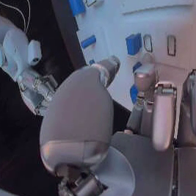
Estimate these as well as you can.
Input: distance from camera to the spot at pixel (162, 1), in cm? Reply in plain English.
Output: The spot at pixel (162, 1) sits 7.6 centimeters from the camera.
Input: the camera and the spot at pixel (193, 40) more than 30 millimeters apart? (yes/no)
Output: yes
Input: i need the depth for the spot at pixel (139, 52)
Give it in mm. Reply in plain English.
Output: The camera sees the spot at pixel (139, 52) at a depth of 147 millimeters.
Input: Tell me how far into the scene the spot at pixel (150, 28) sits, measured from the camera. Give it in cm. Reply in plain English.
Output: The spot at pixel (150, 28) sits 11.1 centimeters from the camera.
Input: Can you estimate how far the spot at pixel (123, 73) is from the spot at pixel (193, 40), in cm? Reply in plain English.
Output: The spot at pixel (123, 73) lies at a distance from the spot at pixel (193, 40) of about 15.5 centimeters.
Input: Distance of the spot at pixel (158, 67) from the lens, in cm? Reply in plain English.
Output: The z-distance from the camera to the spot at pixel (158, 67) is 13.5 centimeters.
